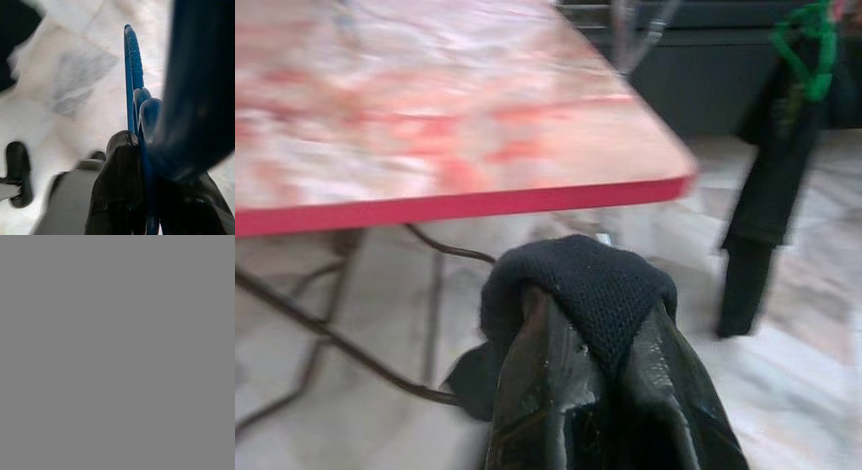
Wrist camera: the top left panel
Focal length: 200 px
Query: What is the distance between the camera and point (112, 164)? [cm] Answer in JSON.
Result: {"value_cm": 6.9}
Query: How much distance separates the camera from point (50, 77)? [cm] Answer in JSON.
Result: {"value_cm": 61.8}
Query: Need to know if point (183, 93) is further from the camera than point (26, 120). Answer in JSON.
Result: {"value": false}
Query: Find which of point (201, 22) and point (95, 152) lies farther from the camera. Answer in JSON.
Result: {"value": "point (95, 152)"}
